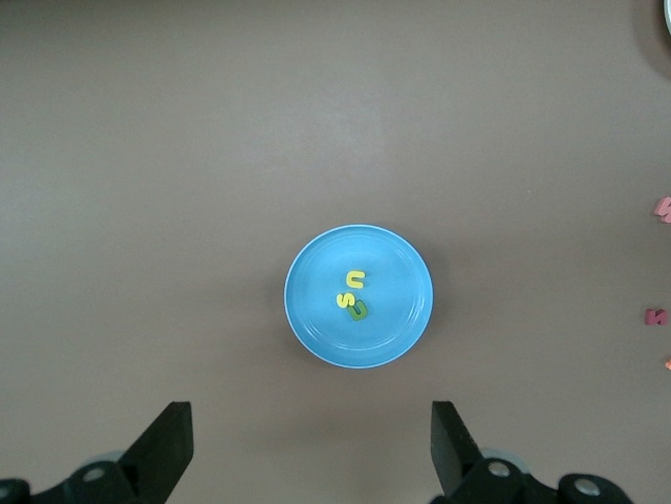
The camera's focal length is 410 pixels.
(1) Tell me how far the end effector's fingertips are from the blue plate at (369, 333).
A: 154 mm
B: 659 mm
C: 405 mm
D: 249 mm
Solution: C: 405 mm
